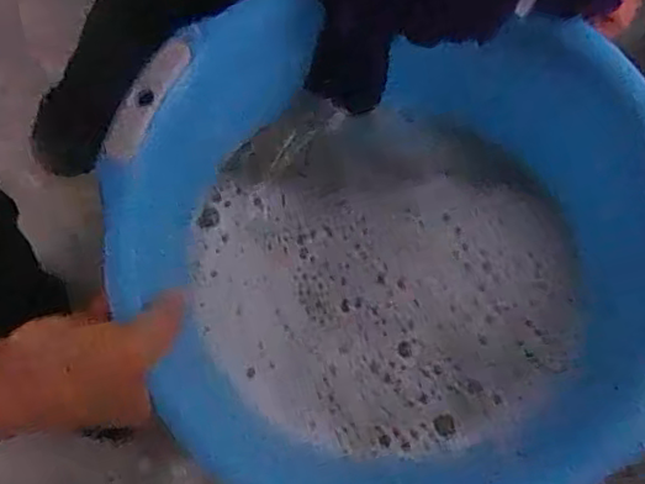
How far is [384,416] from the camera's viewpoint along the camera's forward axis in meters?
0.44

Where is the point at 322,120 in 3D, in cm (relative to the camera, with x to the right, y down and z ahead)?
(-0.1, -8.9, 50.1)

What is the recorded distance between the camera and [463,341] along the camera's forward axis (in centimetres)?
46.2

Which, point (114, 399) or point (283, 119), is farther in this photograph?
point (283, 119)

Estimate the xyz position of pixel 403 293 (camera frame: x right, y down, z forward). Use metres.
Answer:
(0.054, 0.034, 0.473)

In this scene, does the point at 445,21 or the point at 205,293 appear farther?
the point at 205,293

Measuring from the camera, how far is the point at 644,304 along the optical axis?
0.41m

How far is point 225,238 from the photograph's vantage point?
1.546 ft

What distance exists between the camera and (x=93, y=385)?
0.35 m

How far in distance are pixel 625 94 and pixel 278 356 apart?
0.26 meters

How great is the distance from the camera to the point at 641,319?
0.41 meters

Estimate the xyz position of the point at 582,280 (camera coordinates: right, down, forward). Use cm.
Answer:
(16.2, 2.4, 44.5)

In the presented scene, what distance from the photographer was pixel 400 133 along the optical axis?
50.4 cm

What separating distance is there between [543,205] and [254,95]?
8.20 inches

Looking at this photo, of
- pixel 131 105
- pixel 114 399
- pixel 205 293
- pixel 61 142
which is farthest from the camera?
pixel 61 142

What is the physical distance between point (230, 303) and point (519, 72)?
24.6 cm

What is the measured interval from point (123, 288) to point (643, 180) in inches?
12.07

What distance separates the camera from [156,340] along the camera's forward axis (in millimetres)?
372

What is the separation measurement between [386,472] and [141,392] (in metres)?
0.16

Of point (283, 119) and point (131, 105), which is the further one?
point (283, 119)

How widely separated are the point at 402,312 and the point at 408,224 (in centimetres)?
6.3

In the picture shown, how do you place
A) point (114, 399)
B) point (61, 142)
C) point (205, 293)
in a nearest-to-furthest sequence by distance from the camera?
point (114, 399) → point (205, 293) → point (61, 142)

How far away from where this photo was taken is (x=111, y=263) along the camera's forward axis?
1.271ft
